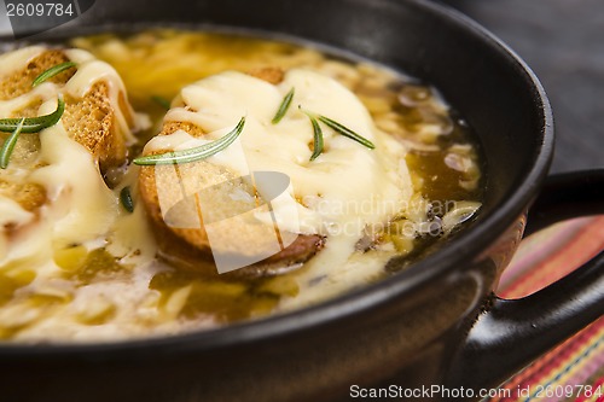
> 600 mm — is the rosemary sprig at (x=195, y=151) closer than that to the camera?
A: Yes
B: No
A
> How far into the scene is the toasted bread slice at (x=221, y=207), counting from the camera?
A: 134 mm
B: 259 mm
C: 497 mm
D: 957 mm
B
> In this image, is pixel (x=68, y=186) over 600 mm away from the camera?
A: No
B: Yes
A
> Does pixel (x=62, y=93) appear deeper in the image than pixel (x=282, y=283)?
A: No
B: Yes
B
